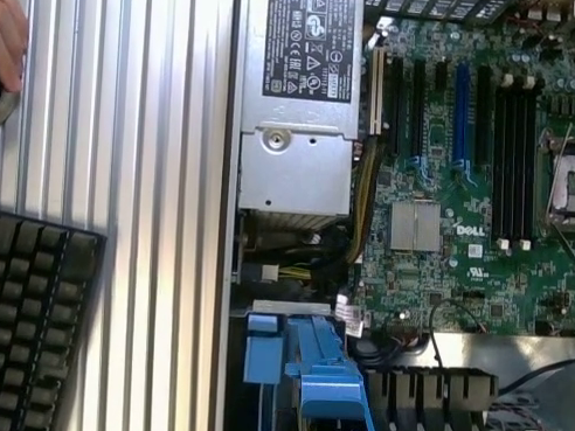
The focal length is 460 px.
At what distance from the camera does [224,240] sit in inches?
9.70

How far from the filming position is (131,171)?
16.40 inches

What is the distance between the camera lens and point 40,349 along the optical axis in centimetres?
36.7

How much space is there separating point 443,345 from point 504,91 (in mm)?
237

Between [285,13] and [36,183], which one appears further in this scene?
[36,183]

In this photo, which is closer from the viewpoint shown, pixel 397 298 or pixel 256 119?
pixel 256 119

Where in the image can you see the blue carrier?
(330,397)

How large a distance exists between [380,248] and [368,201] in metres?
0.088

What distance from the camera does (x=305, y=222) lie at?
0.307 metres

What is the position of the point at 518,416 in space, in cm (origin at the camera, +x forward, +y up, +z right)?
(35.3, -16.1, 18.5)

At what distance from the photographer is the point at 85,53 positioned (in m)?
0.423

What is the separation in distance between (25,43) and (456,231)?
41.7 cm

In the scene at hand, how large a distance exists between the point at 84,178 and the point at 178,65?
0.132 meters

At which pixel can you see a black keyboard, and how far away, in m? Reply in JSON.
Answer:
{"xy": [2, 356], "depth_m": 0.357}

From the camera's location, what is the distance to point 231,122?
253 mm

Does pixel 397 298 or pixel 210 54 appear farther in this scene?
pixel 210 54

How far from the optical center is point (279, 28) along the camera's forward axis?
263 millimetres

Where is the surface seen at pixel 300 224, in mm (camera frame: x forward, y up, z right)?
(327, -7, 10)

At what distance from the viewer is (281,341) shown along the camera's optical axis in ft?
0.842
